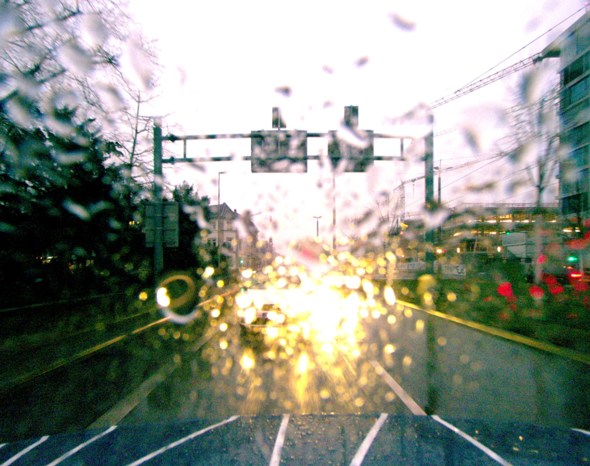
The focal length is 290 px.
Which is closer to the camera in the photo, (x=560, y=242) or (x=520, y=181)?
(x=520, y=181)

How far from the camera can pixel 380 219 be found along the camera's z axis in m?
17.5

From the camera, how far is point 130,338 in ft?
21.2

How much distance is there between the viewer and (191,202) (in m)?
21.0

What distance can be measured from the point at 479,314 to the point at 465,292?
7278 mm

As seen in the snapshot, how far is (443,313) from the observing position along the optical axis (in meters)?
8.73

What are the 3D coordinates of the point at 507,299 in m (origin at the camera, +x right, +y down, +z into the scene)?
(8.89, 2.82, 12.06)

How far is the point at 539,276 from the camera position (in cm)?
679

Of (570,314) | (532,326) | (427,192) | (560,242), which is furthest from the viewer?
(560,242)

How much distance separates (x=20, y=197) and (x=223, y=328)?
16527 mm

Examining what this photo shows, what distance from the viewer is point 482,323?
728 cm

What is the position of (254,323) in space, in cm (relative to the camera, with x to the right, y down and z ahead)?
(-90, 200, 620)

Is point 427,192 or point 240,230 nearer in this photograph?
point 427,192

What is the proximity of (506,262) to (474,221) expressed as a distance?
2884 cm

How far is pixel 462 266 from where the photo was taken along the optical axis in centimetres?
5576

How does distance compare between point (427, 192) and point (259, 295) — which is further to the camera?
point (427, 192)

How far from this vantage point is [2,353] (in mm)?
4387

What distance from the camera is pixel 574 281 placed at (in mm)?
17393

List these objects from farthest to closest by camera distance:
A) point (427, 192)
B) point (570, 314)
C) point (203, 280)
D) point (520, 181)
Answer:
point (203, 280), point (427, 192), point (570, 314), point (520, 181)

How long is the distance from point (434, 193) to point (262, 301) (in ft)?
29.1

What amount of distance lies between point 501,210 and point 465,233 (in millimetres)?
10628

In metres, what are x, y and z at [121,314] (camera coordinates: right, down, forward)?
(-4.87, 2.29, 7.77)

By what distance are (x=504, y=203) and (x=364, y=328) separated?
84.3m
